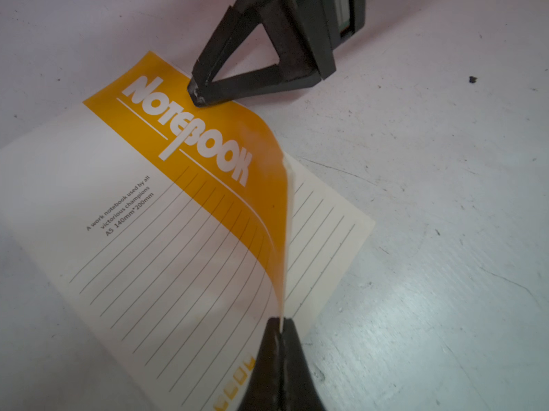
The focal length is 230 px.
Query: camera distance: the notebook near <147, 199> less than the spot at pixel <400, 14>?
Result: yes
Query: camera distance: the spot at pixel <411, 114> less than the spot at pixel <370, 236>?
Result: no
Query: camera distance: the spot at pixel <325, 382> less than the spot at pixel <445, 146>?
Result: yes
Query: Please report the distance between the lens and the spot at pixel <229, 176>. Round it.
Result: Close to 15 centimetres.
